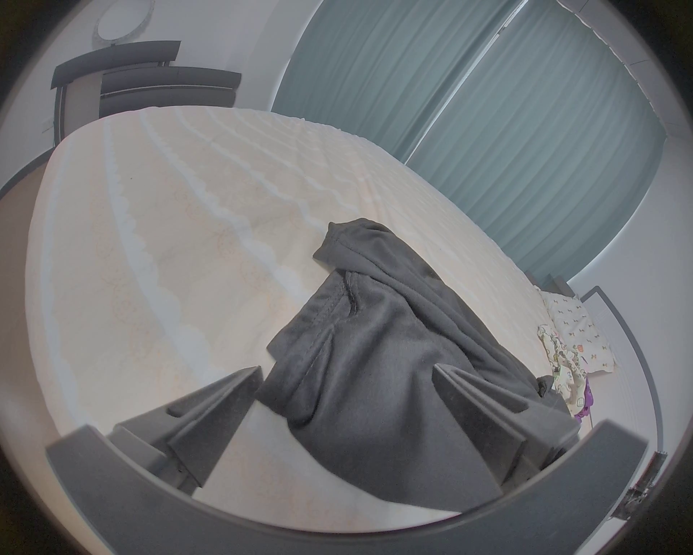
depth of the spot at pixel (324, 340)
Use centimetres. Its depth is about 10.2 cm.
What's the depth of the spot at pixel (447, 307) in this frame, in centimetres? About 15.4 cm.
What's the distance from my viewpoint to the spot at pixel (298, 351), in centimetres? Maybe 9.4 cm.
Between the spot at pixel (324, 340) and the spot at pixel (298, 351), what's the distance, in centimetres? approx 1.5 cm
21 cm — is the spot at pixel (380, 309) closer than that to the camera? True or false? True
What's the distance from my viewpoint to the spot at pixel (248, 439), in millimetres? It's about 62 mm away.
